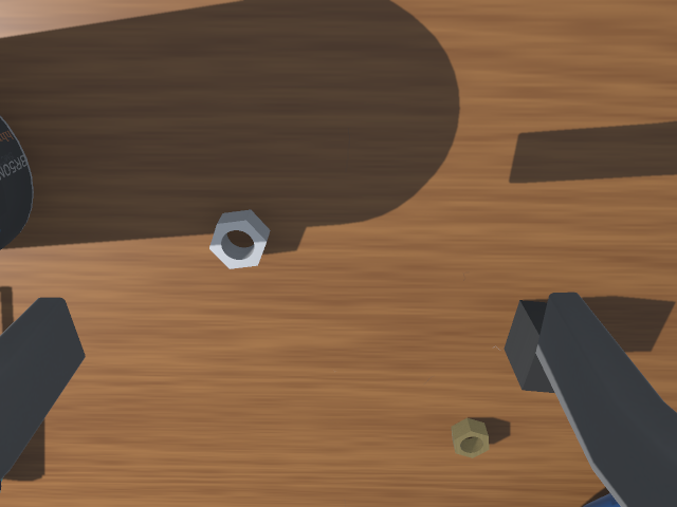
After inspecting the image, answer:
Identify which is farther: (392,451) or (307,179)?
(392,451)

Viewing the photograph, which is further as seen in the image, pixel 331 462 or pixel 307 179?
pixel 331 462

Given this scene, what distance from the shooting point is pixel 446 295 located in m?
0.210

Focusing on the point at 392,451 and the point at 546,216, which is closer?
the point at 546,216

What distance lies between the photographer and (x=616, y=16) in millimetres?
160

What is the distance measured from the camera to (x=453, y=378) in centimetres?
23.1

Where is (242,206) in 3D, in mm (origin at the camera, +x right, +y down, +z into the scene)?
(-37, -18, 192)

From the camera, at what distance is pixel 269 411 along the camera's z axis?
0.794 feet

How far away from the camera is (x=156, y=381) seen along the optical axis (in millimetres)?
234

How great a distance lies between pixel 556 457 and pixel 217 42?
0.246m

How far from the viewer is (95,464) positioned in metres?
0.261

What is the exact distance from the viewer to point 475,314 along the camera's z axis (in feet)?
0.703

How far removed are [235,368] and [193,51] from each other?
0.135 meters

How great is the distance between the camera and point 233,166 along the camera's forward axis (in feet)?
0.607

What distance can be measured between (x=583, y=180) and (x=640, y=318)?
7.3 centimetres

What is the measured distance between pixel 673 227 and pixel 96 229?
0.735 feet

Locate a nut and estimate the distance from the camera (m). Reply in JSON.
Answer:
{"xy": [234, 251], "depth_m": 0.196}

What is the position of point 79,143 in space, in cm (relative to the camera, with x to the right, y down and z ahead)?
(-9.3, -4.0, 18.2)
